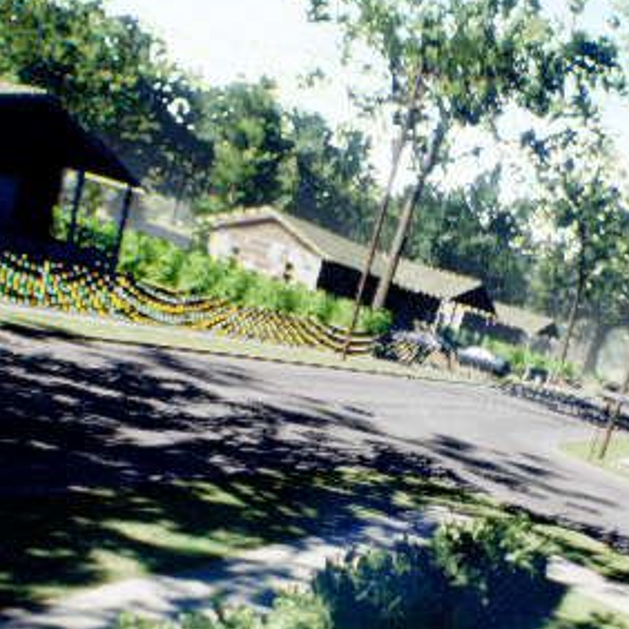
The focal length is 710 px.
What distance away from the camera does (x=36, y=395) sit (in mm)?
12519

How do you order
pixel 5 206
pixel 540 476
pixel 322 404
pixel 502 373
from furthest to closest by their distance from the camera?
pixel 502 373 → pixel 5 206 → pixel 322 404 → pixel 540 476

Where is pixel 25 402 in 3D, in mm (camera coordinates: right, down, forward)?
(-4299, 1476, 11949)

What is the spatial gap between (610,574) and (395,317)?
5095cm

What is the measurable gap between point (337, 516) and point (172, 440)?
3.46 meters

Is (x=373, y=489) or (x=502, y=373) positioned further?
(x=502, y=373)

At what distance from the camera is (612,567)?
10.2 metres

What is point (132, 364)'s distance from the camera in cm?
1753

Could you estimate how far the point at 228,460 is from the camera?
453 inches

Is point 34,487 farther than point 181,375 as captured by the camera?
No

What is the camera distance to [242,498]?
941 cm

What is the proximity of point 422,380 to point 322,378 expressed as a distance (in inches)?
409

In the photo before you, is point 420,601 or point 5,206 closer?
point 420,601

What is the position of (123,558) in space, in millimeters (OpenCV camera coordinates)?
(-1770, 2314, 6839)

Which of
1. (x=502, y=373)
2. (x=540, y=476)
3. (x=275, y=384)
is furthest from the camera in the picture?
(x=502, y=373)

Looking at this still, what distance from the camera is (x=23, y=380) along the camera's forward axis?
43.7 ft

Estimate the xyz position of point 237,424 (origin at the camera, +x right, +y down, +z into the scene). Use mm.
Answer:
(-1426, 2177, 14062)

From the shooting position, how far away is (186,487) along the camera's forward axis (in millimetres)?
9341

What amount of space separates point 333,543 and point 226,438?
472 cm

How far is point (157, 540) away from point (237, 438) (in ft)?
18.5

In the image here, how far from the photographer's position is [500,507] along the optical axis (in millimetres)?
12327

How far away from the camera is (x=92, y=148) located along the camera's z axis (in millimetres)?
35528

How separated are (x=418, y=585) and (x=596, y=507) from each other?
10870 millimetres
